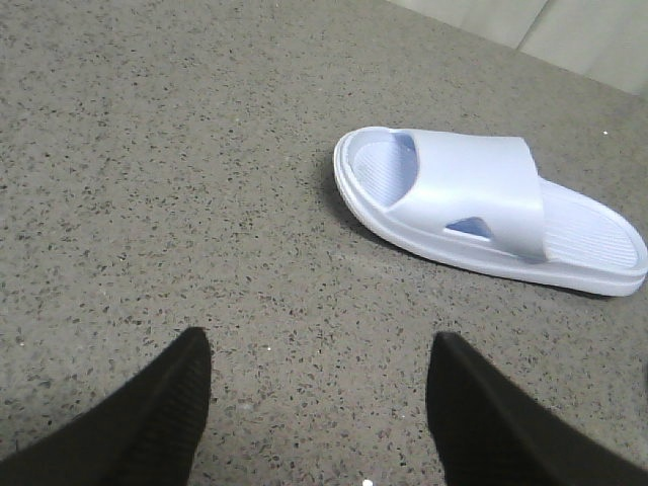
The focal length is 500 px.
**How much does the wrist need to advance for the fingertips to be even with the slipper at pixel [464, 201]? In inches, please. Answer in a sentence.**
The slipper at pixel [464, 201] is 7.2in ahead.

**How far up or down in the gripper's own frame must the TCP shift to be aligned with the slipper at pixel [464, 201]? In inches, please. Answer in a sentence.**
It's 0.8in down.

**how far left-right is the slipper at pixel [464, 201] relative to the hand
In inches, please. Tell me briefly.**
Approximately 3.4in to the right.

